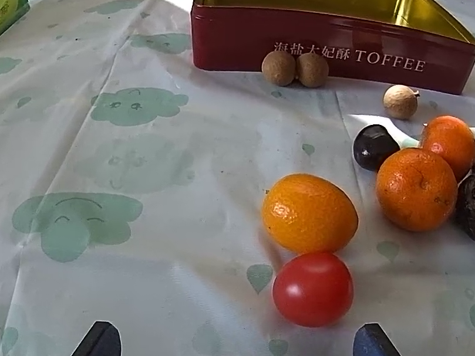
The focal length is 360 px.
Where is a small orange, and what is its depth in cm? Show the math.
Position in the image: (307, 214)
Endpoints: (266, 194), (351, 237)
Apparent size = √((351 - 266)² + (237 - 194)²) = 95 px
Real size ≈ 3.9 cm
Distance from the camera = focal length · real size / apparent size = 360 · 3.9 / 95 = 14.8 cm
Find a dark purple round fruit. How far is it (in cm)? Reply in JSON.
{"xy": [373, 145], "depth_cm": 18.2}
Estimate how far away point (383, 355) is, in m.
0.092
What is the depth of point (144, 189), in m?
0.182
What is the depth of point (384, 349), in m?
0.094
